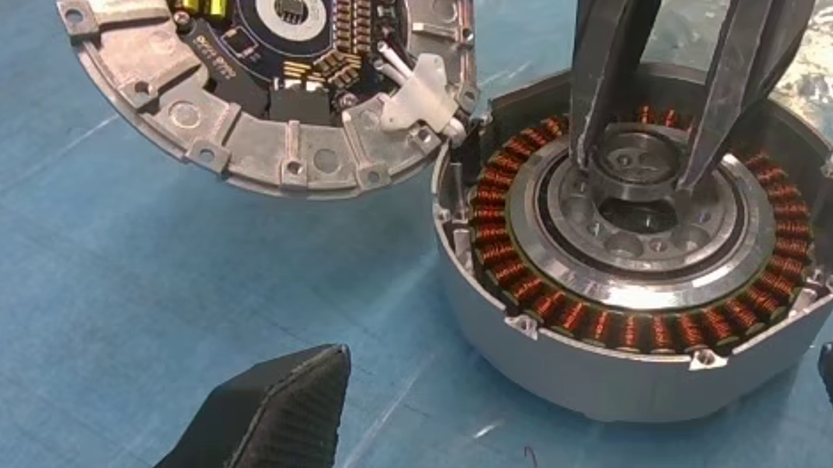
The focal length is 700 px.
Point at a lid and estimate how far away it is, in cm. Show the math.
Pixel: (275, 23)
Edges: (70, 35), (472, 35)
Apparent span = 472 - 70 = 402 px
Actual span ≈ 8.8 cm
Depth = focal length · actual span / apparent span = 700 · 8.8 / 402 = 15.3 cm
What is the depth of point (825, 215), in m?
0.158
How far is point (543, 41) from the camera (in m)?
0.242
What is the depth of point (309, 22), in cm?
16.0
